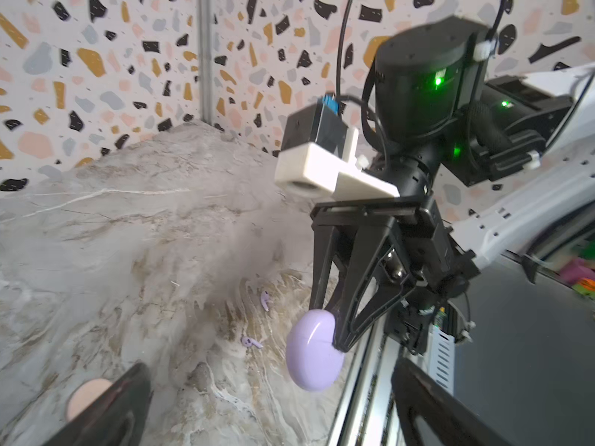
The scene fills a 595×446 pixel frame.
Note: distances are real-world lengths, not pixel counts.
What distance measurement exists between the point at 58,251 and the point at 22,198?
173mm

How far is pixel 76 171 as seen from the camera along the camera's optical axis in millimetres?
533

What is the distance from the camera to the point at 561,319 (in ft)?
1.93

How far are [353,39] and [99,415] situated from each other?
29.96 inches

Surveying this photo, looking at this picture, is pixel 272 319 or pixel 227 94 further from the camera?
pixel 227 94

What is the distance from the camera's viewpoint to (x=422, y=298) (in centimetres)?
47.3

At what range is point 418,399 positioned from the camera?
0.08 m

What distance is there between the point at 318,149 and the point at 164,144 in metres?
0.69

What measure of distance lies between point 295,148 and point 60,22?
2.050ft

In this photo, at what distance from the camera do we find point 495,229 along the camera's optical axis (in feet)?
1.26

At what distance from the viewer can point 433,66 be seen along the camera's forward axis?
18.1cm

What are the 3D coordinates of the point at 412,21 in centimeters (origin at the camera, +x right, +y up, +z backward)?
(24.0, 40.0, -58.8)

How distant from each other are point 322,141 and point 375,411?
37.5 centimetres

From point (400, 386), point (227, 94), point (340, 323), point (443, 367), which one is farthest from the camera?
point (227, 94)

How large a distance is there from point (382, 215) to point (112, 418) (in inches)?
6.85

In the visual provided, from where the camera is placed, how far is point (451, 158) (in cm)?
25.3

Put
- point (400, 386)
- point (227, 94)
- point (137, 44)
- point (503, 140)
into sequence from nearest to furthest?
point (400, 386), point (503, 140), point (137, 44), point (227, 94)

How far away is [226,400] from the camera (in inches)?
12.41

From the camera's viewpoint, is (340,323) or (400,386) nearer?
(400,386)

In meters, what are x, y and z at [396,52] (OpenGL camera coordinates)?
(0.070, 0.115, -0.198)

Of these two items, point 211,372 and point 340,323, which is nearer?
point 340,323

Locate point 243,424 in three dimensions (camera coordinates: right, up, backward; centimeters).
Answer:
(-7.1, -24.1, -30.4)

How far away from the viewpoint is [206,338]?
362mm
